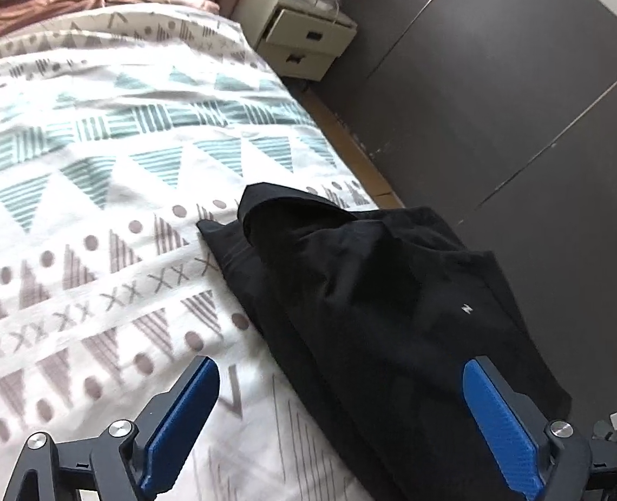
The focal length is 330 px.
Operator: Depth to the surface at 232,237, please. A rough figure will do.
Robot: 11 inches.
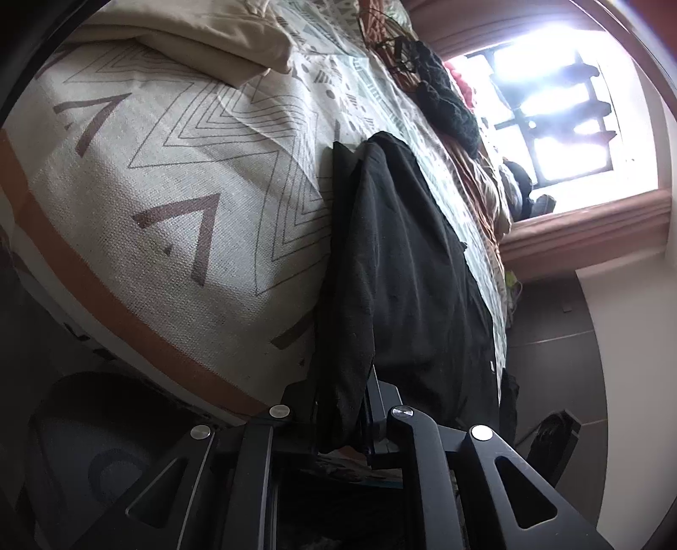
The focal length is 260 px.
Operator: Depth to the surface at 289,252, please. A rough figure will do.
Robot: 5 inches.
